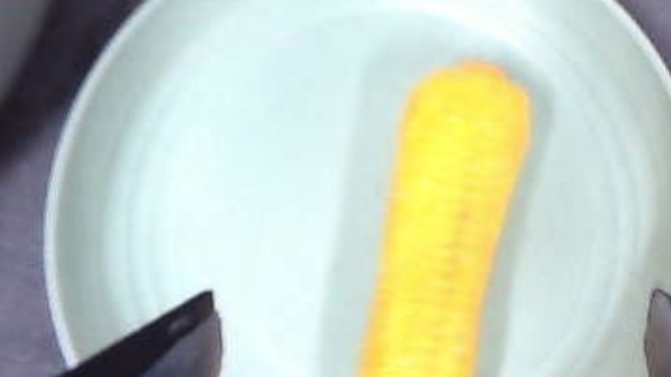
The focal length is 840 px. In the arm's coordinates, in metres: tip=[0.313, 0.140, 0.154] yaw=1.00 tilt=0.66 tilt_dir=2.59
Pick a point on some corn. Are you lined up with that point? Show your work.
Corn: pixel (463, 134)
Going straight down, the gripper lands at: (434, 350)
Offset right in the image ≈ 0.008 m
Offset up in the image ≈ 0.062 m
Image right, in the arm's axes = (cos(yaw), sin(yaw)) = (cos(1.00), sin(1.00)) = (0.540, 0.841)
Image up, in the arm's axes = (-sin(yaw), cos(yaw)) = (-0.841, 0.540)
Move = offset right × image right + offset up × image up = 0.008 × (0.540, 0.841) + 0.062 × (-0.841, 0.540) = (-0.048, 0.040) m
New position = tip + move = (0.313, 0.140) + (-0.048, 0.040) = (0.265, 0.180) m
Length of the move = √((-0.048)² + 0.040²) = 0.062 m
Lined up (within 0.02 m)? 0.062 ≥ 0.02, so no
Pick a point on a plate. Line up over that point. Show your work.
Plate: pixel (225, 150)
Going straight down, the gripper lands at: (434, 350)
Offset right in the image ≈ -0.071 m
Offset up in the image ≈ 0.066 m
Image right, in the arm's axes = (cos(yaw), sin(yaw)) = (cos(1.00), sin(1.00)) = (0.540, 0.841)
Image up, in the arm's axes = (-sin(yaw), cos(yaw)) = (-0.841, 0.540)
Move = offset right × image right + offset up × image up = -0.071 × (0.540, 0.841) + 0.066 × (-0.841, 0.540) = (-0.094, -0.024) m
New position = tip + move = (0.313, 0.140) + (-0.094, -0.024) = (0.219, 0.116) m
Length of the move = √((-0.094)² + (-0.024)²) = 0.097 m
Lined up before the move (within 0.02 m)? 0.097 ≥ 0.02, so no
